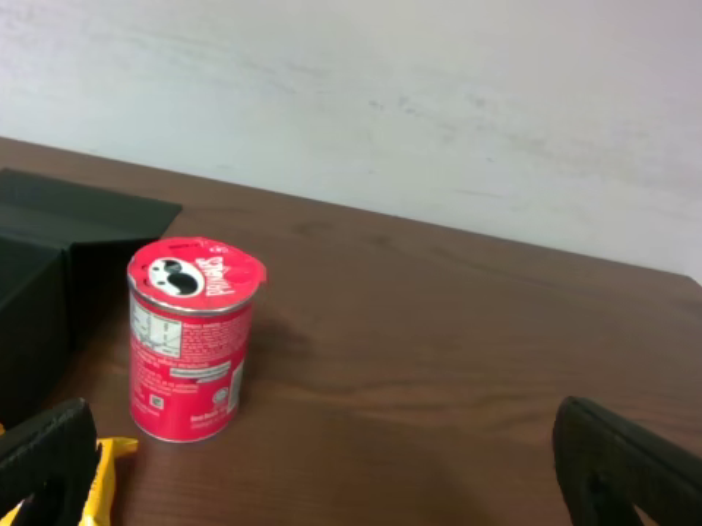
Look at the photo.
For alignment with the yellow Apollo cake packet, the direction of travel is left.
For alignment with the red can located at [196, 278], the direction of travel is left.
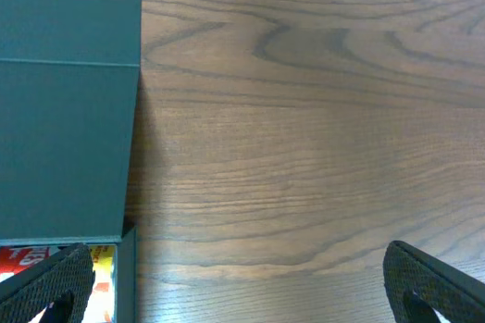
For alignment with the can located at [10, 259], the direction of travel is left.
